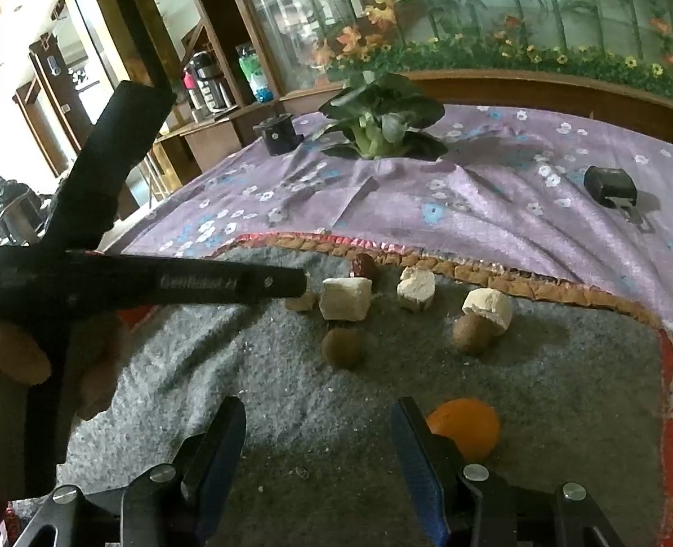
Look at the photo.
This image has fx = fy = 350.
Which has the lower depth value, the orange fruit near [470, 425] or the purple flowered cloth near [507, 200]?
the orange fruit
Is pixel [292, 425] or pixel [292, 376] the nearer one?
pixel [292, 425]
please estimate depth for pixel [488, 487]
64 mm
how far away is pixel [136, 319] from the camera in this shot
284 mm
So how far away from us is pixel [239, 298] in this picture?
141 mm
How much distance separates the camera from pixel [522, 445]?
130 mm
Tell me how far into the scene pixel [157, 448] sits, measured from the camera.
172 mm
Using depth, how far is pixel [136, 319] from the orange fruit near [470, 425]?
291 mm
